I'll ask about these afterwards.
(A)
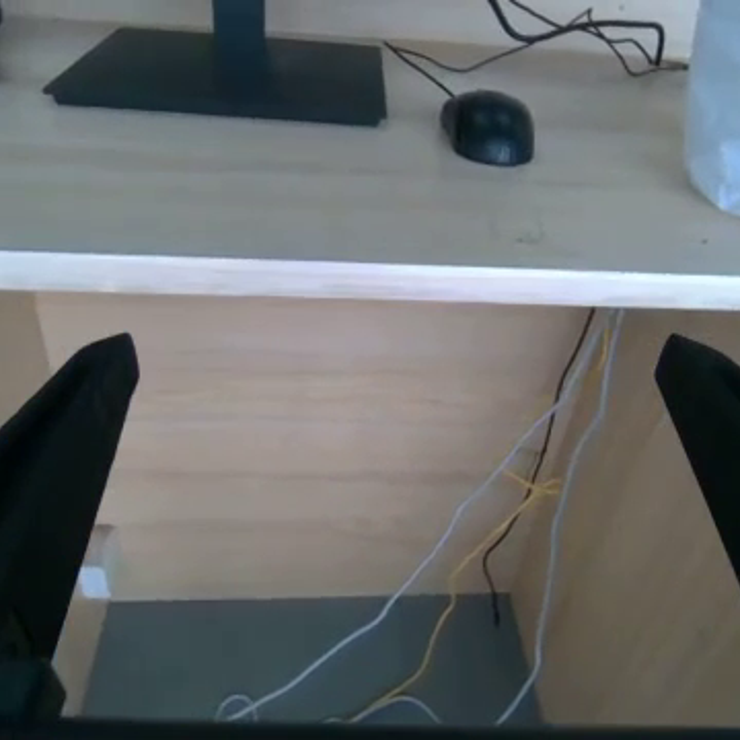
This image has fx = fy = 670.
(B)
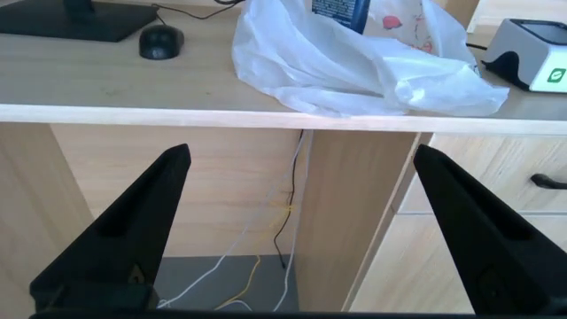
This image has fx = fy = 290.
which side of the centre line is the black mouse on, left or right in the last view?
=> Left.
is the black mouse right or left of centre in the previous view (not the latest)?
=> Right.
